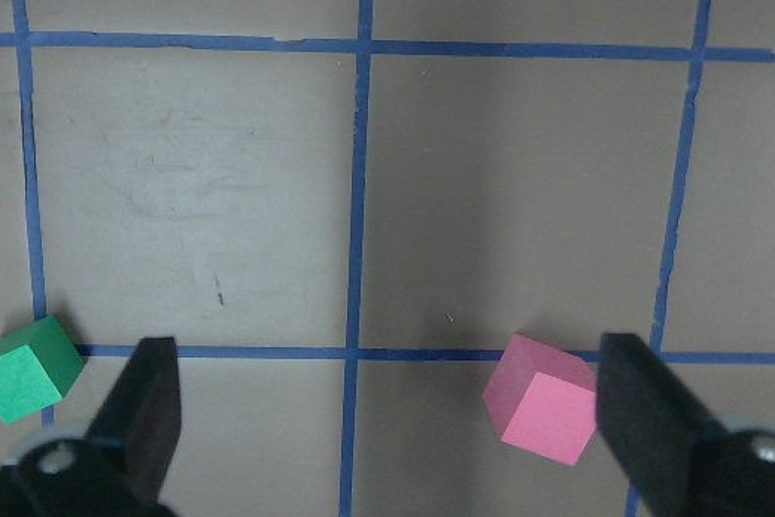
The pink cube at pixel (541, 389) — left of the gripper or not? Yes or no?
No
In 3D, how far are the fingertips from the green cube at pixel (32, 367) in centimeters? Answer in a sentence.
Measured from the fingertips, the green cube at pixel (32, 367) is 41.2 centimetres away.
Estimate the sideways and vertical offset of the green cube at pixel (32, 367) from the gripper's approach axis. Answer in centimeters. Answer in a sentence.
The alignment correction needed for the green cube at pixel (32, 367) in the tool frame is 23.3 centimetres to the left and 15.9 centimetres down.
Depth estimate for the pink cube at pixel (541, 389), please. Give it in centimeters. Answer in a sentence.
In this image, the depth of the pink cube at pixel (541, 389) is roughly 48.6 centimetres.
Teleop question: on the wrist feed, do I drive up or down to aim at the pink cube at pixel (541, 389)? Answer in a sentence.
In the wrist camera image, pointing straight at the pink cube at pixel (541, 389) requires the gripper to move down.
